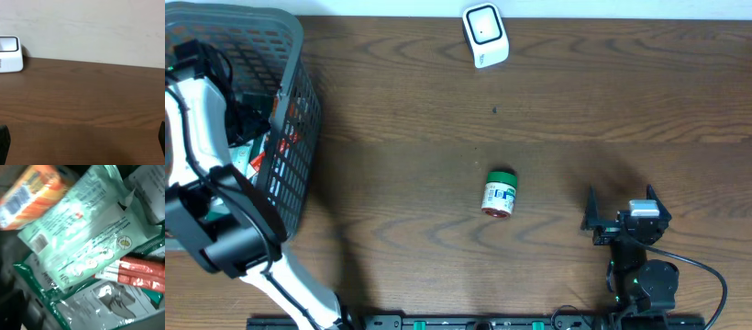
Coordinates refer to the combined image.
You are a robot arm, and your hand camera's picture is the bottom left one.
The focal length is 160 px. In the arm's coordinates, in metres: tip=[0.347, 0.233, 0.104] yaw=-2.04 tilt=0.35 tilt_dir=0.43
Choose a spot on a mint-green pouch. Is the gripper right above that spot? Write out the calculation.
Mint-green pouch: at (83, 241)
Going straight down, the gripper lands at: (114, 264)
Offset right in the image ≈ -0.028 m
Offset up in the image ≈ 0.020 m
Image right, in the arm's axes = (cos(yaw), sin(yaw)) = (cos(-2.04), sin(-2.04)) = (-0.452, -0.892)
Image up, in the arm's axes = (-sin(yaw), cos(yaw)) = (0.892, -0.452)
Move = offset right × image right + offset up × image up = -0.028 × (-0.452, -0.892) + 0.020 × (0.892, -0.452) = (0.030, 0.016) m
Goal = tip + move = (0.347, 0.233) + (0.030, 0.016) = (0.377, 0.249) m
Distance to move = √(0.030² + 0.016²) = 0.034 m
Lined up (within 0.02 m)? 0.034 ≥ 0.02, so no
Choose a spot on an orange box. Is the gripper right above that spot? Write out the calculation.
Orange box: at (26, 188)
Going straight down, the gripper lands at: (114, 264)
Offset right in the image ≈ -0.067 m
Offset up in the image ≈ 0.064 m
Image right, in the arm's axes = (cos(yaw), sin(yaw)) = (cos(-2.04), sin(-2.04)) = (-0.452, -0.892)
Image up, in the arm's axes = (-sin(yaw), cos(yaw)) = (0.892, -0.452)
Move = offset right × image right + offset up × image up = -0.067 × (-0.452, -0.892) + 0.064 × (0.892, -0.452) = (0.087, 0.031) m
Goal = tip + move = (0.347, 0.233) + (0.087, 0.031) = (0.434, 0.264) m
Distance to move = √(0.087² + 0.031²) = 0.092 m
Lined up (within 0.02 m)? 0.092 ≥ 0.02, so no
